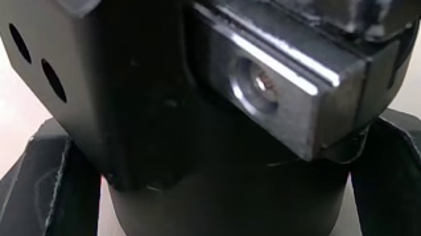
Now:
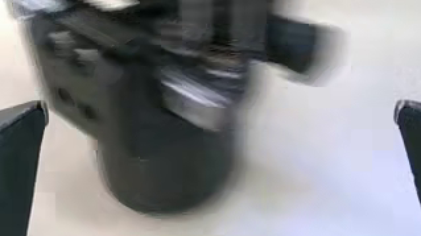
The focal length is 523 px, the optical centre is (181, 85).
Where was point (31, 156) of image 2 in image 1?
on the gripper
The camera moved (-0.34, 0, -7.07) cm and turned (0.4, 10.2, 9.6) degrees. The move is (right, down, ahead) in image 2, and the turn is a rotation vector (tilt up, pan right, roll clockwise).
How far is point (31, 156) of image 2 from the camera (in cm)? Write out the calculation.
In image 1: it moves with the camera, so can't triangulate
Depth: about 9.1 cm
